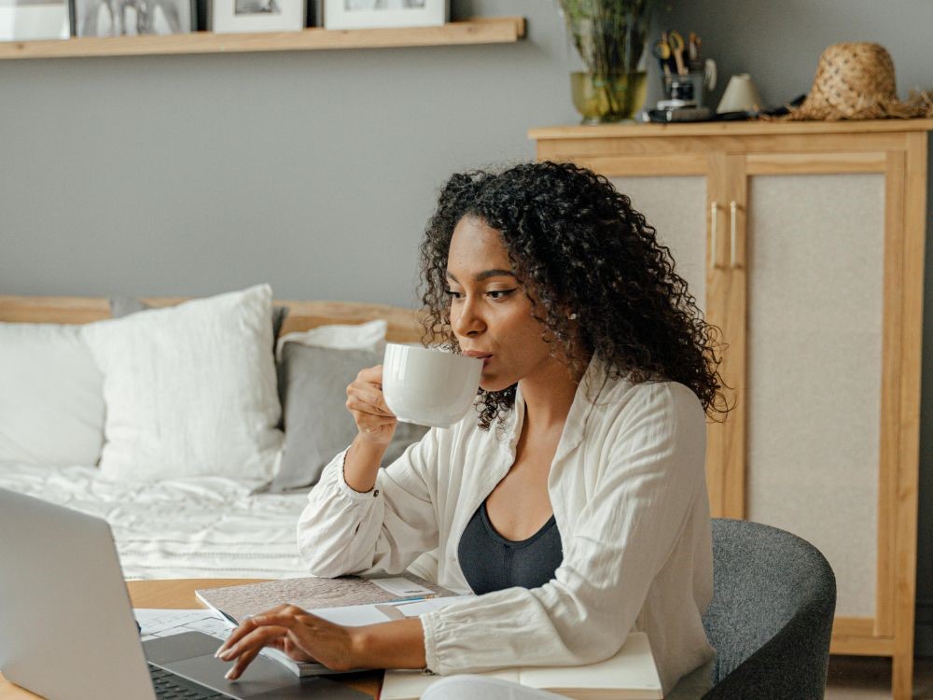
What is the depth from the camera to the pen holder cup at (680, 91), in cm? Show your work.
Edges: (661, 89), (705, 89)
Physical span across the line of sight ≈ 11.5 cm
Span in pixels = 705 - 661 = 44 px
Focal length ≈ 1090 px
Distance from the camera = focal length · physical span / span in pixels = 1090 · 11.5 / 44 = 284.9 cm
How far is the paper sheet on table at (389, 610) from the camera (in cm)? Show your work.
Edges: (313, 615), (470, 599)
Physical span across the line of sight ≈ 16.4 cm
Span in pixels = √((470 - 313)² + (615 - 599)²) = 158 px
Distance from the camera = focal length · physical span / span in pixels = 1090 · 16.4 / 158 = 113.1 cm
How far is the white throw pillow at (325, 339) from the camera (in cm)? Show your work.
Edges: (277, 343), (386, 336)
Physical span across the line of sight ≈ 29.7 cm
Span in pixels = √((386 - 277)² + (343 - 336)²) = 109 px
Distance from the camera = focal length · physical span / span in pixels = 1090 · 29.7 / 109 = 297.0 cm
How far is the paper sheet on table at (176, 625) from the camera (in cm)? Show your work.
Edges: (138, 624), (228, 624)
Physical span across the line of sight ≈ 10.1 cm
Span in pixels = 228 - 138 = 90 px
Distance from the camera = focal length · physical span / span in pixels = 1090 · 10.1 / 90 = 122.3 cm
